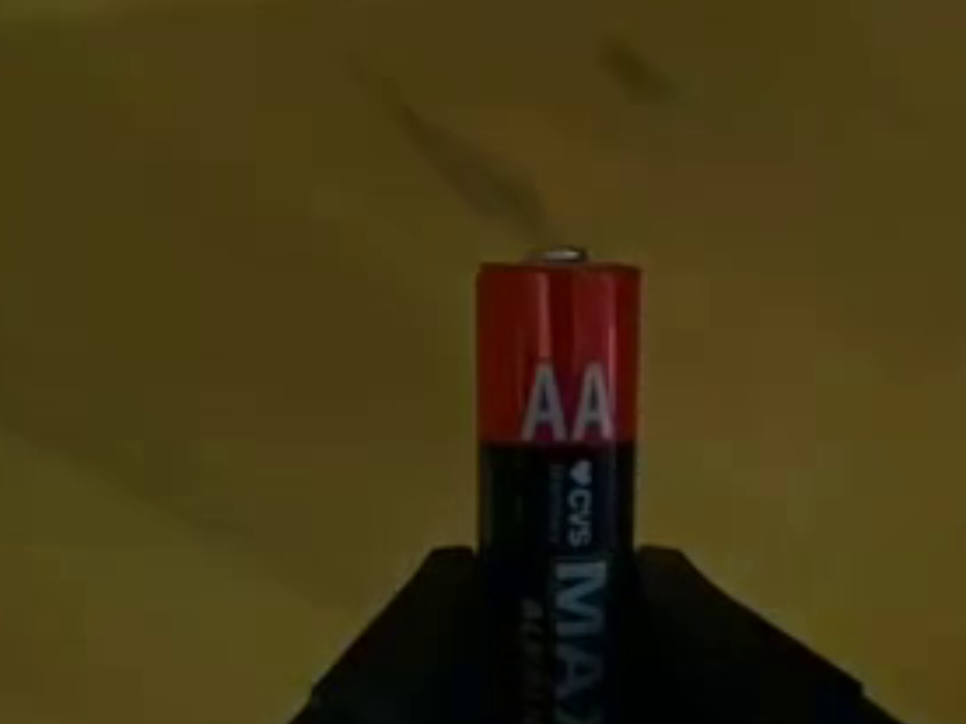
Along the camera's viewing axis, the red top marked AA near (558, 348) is nine centimetres out.
